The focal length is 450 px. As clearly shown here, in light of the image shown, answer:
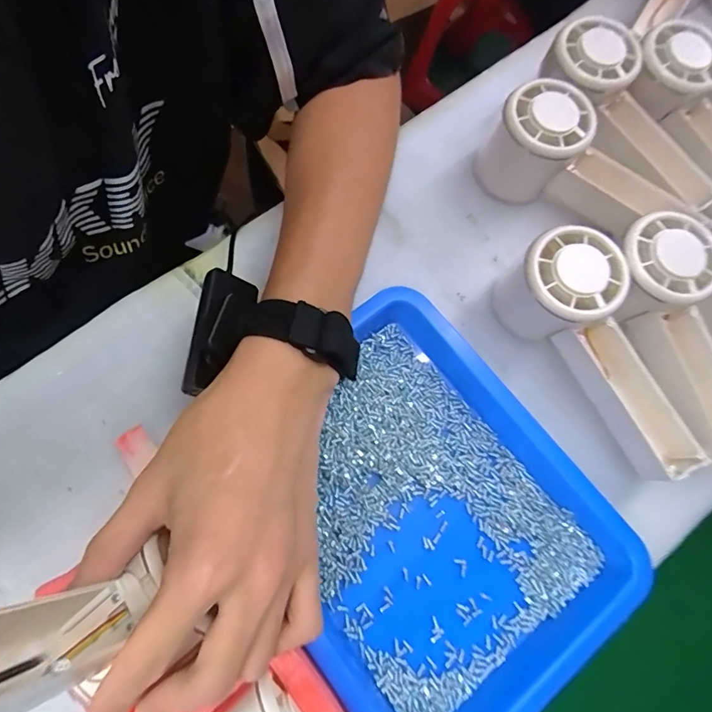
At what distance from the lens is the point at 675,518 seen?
327mm

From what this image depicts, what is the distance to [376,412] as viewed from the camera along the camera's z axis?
28.4 centimetres

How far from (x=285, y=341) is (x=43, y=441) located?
0.173 m

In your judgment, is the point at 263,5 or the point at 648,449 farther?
the point at 648,449

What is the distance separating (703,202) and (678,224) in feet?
0.172

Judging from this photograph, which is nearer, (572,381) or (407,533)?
(407,533)

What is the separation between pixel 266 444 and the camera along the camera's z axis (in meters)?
0.193

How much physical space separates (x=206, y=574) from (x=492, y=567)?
0.586 feet

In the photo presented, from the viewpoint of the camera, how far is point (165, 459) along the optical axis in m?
0.190

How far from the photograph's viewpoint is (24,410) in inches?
10.32

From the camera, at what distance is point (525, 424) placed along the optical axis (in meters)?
0.277

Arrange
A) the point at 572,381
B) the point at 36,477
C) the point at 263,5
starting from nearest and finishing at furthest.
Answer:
1. the point at 263,5
2. the point at 36,477
3. the point at 572,381

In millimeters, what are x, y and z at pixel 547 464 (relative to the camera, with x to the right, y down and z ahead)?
(110, 63, 278)

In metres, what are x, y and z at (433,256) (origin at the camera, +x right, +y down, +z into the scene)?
(0.053, -0.070, 0.325)

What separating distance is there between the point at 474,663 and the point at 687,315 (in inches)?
9.27

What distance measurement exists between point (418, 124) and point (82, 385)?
315 mm

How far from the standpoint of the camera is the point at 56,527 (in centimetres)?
25.3

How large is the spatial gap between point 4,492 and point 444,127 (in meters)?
0.390

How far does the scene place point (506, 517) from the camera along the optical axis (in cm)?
28.2

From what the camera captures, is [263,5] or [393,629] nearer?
[263,5]

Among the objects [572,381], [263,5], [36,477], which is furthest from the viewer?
[572,381]

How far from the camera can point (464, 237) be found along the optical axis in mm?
331

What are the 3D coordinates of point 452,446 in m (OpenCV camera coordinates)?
(0.058, 0.056, 0.289)
